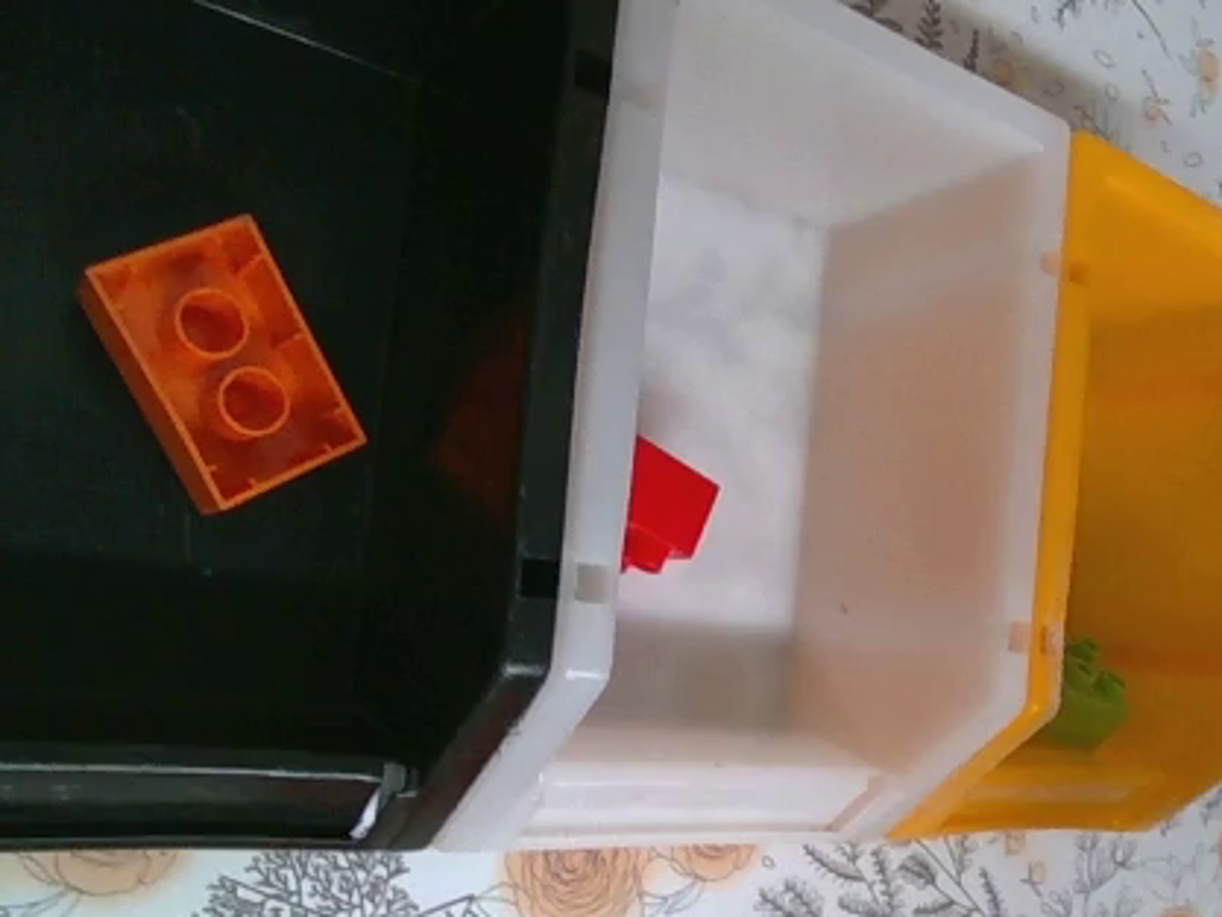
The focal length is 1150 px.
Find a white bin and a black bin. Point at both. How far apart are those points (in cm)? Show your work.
White bin: pixel (821, 303), depth ≈ 32.5 cm
Black bin: pixel (39, 86), depth ≈ 21.6 cm
Gap in the image plane ≈ 15.8 cm
Depth gap = 32.5 − 21.6 = 10.9 cm
Distance = √(gap in the image plane² + depth gap²) = √(15.8² + 10.9²) = 19.2 cm
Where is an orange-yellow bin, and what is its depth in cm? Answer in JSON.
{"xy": [1191, 317], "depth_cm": 35.6}
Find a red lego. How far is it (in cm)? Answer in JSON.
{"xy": [672, 496], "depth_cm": 26.2}
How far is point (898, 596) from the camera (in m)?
0.290
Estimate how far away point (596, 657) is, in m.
0.200
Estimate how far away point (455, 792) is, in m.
0.217
